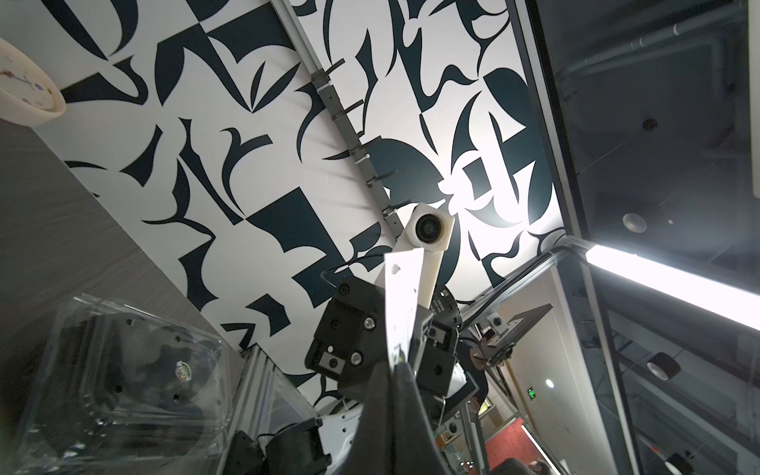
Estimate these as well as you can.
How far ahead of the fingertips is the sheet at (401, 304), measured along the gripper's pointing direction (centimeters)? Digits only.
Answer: 1.4
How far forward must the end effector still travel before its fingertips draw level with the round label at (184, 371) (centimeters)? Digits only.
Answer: 15.8
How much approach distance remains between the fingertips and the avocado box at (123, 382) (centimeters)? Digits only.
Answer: 10.8
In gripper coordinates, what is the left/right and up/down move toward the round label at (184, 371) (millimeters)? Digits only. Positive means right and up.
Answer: -254, -212
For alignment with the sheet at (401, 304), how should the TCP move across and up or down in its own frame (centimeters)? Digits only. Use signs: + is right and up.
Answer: 0.5, 2.0
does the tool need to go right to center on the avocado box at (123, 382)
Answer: no
